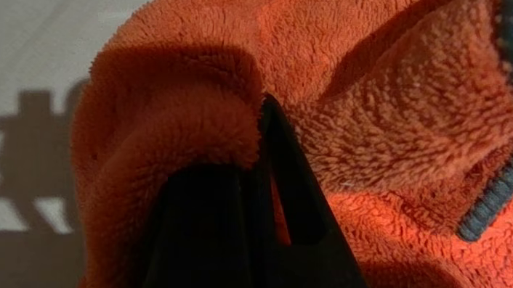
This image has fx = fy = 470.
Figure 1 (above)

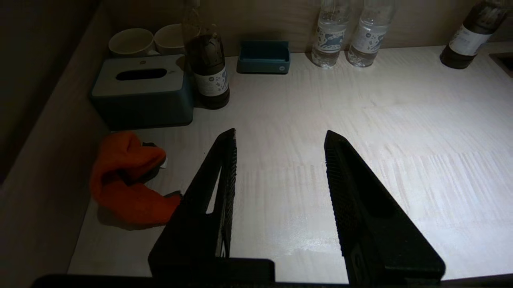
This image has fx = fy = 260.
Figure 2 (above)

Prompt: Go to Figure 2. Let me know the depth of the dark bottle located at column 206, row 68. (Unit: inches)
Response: 17.9

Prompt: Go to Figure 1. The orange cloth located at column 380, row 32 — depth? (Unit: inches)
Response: 5.7

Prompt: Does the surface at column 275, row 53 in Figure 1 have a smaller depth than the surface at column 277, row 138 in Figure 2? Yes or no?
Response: Yes.

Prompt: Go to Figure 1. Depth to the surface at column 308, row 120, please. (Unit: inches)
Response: 5.2

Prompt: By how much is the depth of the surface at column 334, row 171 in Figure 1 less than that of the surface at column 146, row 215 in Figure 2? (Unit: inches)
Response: 10.1

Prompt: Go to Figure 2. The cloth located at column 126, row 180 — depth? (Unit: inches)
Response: 16.0

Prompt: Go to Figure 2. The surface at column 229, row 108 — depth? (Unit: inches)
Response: 21.5

